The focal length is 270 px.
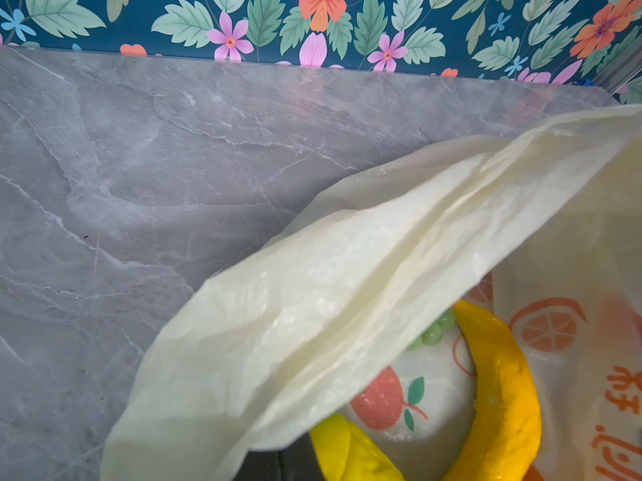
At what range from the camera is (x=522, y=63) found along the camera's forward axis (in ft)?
1.762

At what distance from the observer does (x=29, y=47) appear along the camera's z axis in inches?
11.15

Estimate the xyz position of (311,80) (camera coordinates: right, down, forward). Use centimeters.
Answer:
(-1.7, -20.6, 37.3)

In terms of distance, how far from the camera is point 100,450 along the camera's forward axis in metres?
0.135

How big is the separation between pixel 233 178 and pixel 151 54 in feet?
0.795

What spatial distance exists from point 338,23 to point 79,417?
19.22 inches

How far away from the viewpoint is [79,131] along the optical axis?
23.3 centimetres

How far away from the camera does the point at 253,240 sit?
0.747 ft

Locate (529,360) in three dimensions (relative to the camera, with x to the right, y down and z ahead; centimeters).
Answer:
(13.8, 7.6, 20.4)

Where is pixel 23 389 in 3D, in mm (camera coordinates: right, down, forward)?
(-178, 84, 135)

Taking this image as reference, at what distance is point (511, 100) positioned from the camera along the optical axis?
0.482 m

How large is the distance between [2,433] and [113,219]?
140mm

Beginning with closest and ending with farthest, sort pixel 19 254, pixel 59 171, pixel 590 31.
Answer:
pixel 19 254 < pixel 59 171 < pixel 590 31

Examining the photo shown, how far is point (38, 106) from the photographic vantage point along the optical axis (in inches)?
9.22

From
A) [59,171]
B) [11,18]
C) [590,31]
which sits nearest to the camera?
[59,171]

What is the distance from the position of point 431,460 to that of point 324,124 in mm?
310

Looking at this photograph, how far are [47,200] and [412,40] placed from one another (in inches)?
20.03

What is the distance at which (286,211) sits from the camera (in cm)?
25.3

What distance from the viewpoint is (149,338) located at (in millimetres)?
169

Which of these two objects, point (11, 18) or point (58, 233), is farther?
point (11, 18)

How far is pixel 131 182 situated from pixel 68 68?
0.607 ft

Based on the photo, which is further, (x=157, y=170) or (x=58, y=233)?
(x=157, y=170)
